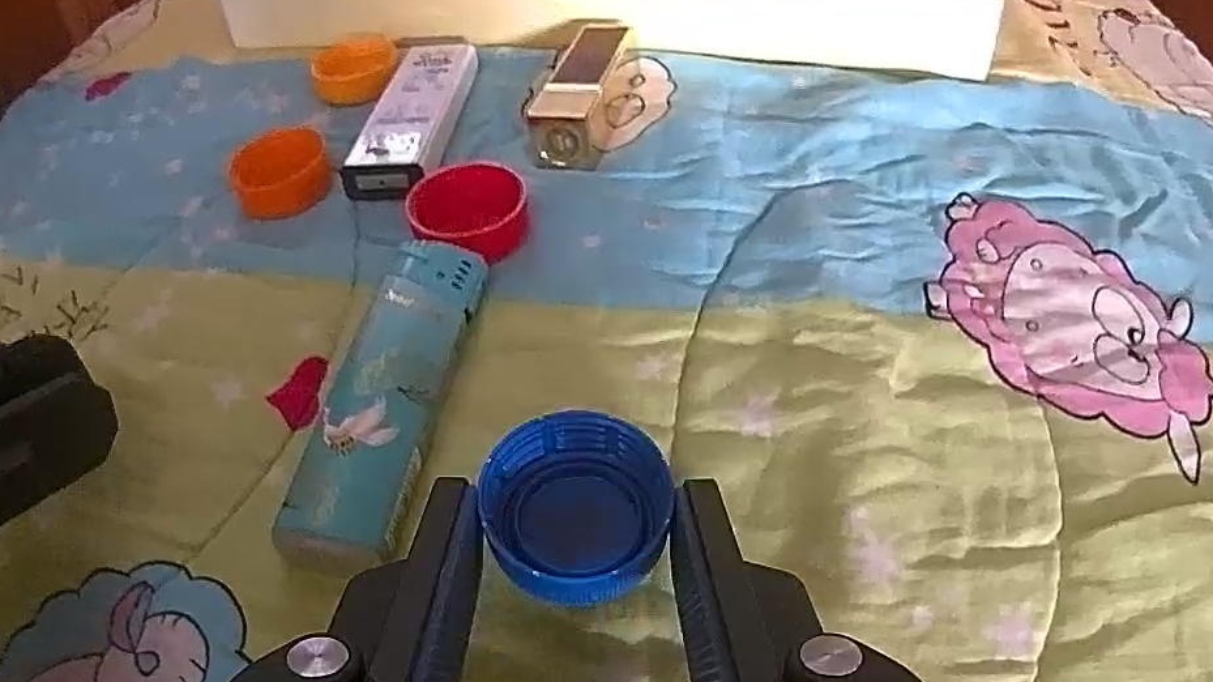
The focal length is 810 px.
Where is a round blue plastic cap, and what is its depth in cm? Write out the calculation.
Location: (577, 524)
Opposite edges: (556, 412), (601, 604)
Span in the image = √((601 − 556)² + (604 − 412)²) = 197 px
Actual span ≈ 3.1 cm
Distance from the camera = focal length × actual span ÷ span in the image = 810 × 3.1 ÷ 197 = 12.7 cm
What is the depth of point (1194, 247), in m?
0.19
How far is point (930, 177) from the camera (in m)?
0.21
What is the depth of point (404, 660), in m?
0.08
